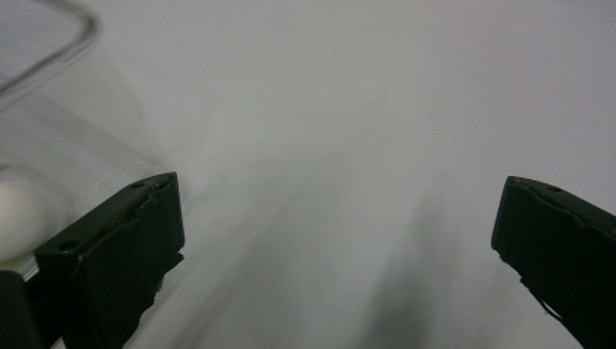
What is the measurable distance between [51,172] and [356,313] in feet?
0.480

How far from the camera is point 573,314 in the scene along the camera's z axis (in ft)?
0.217

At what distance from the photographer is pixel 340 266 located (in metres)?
0.124

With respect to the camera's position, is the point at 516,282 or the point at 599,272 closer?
the point at 599,272

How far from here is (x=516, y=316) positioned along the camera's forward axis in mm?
116

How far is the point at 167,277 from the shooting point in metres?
0.120

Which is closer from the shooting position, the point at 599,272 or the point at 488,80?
the point at 599,272

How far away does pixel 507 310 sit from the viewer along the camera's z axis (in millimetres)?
117

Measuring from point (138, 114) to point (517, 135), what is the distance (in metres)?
0.194

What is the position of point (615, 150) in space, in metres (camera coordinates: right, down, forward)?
(0.153, -0.012, 0.156)

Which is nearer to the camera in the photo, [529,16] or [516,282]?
[516,282]

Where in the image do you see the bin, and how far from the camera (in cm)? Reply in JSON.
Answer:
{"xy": [51, 109], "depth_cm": 16.0}

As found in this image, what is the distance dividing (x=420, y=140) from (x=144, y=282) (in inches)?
5.24

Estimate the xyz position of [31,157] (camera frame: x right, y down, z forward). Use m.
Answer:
(-0.129, -0.008, 0.145)

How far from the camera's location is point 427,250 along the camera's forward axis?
5.04 inches

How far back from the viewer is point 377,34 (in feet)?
0.652

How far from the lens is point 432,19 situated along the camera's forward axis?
0.208 metres

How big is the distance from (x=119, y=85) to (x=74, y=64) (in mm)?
34
